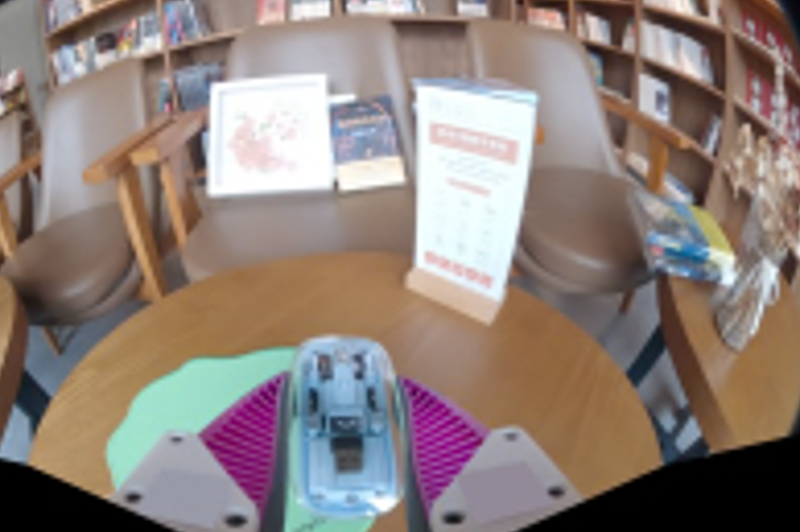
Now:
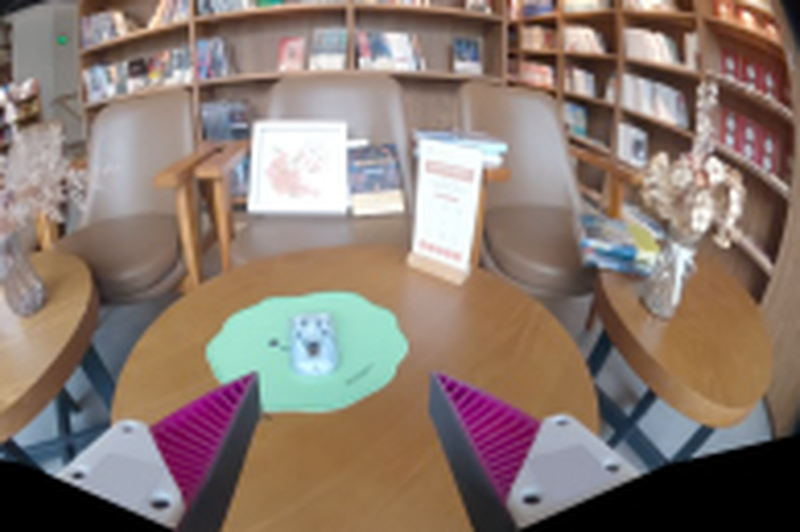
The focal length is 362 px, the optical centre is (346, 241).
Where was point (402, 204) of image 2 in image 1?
[401, 173]
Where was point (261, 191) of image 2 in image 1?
[224, 169]
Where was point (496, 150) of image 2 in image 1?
[526, 101]
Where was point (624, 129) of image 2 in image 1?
[645, 80]
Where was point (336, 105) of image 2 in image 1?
[313, 55]
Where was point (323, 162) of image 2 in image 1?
[299, 126]
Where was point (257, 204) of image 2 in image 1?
[219, 185]
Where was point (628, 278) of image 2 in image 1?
[698, 287]
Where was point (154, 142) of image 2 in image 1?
[105, 123]
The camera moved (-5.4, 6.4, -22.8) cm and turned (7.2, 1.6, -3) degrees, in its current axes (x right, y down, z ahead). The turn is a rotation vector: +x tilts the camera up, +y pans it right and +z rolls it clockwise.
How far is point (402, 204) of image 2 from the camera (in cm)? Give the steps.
Match in image 1: (401, 173)
Lens distortion: small
Without the rotation = (401, 173) rotated by (-7.2, -1.6, 3) degrees = (392, 222)
Parallax in y = 222 − 204 = 18 px
Pixels from centre = 222 − 241 = -19 px
Depth = (focal length × move down − pixels from centre × move ahead) ÷ parallax = (362 × 6.4 − (-19) × (-22.8)) ÷ 18 = (2316.8 − 433.2) ÷ 18 = 1883.6 ÷ 18 = 104.6 cm
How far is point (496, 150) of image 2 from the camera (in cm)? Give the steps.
Match in image 1: (526, 101)
Lens distortion: too large to triangulate
Depth by eye ≈ 83.0 cm
